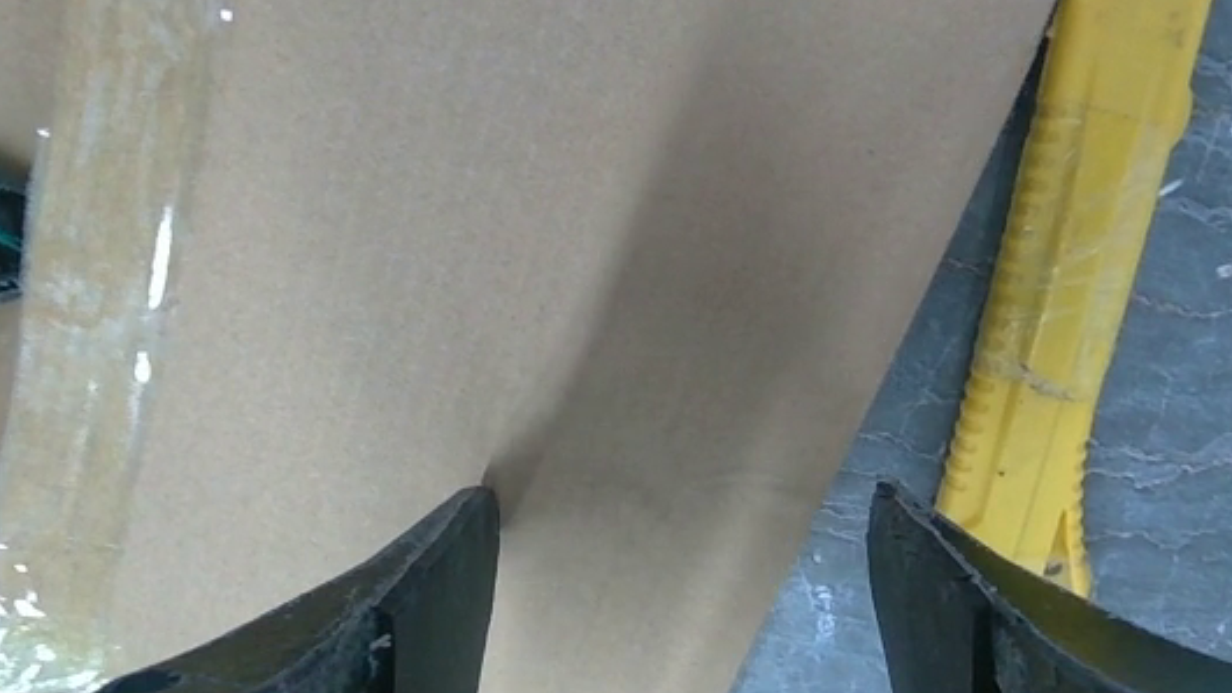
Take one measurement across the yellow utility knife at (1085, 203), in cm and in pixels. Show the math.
Physical size ≈ 2.2 cm
Opposite edges: (1017, 189), (1151, 217)
Size in the image = √((1151 - 1017)² + (217 - 189)²) = 137 px
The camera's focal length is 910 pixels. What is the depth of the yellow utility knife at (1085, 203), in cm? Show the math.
Depth = focal length × physical size / size in the image = 910 × 2.2 / 137 = 14.6 cm
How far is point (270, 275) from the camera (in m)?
0.140
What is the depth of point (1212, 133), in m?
0.155
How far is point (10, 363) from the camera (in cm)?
15.7
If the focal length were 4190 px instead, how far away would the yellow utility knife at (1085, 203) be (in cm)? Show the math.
Depth = focal length × physical size / size in the image = 4190 × 2.2 / 137 = 67.3 cm
